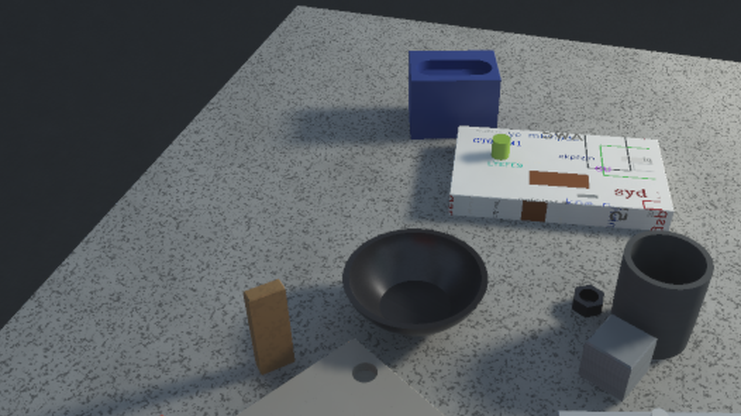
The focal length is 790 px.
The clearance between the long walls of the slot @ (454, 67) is 26 millimeters.
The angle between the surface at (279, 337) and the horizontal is 90 deg.
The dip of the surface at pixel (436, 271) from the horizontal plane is 48 deg.
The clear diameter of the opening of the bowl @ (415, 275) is 83 millimeters.
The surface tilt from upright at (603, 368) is 0 deg.
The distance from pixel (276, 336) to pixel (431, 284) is 114 millimeters.
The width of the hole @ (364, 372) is 15 millimeters.
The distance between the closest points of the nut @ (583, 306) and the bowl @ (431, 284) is 63 millimeters.
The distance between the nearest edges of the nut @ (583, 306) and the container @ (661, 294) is 6 millimeters.
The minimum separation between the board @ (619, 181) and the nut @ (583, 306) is 75 millimeters.
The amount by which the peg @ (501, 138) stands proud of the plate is 16 millimeters.
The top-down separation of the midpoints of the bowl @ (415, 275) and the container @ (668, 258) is 152 millimeters.
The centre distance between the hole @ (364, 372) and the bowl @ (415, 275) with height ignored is 68 millimeters.
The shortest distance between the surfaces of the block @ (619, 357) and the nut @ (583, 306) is 26 millimeters.
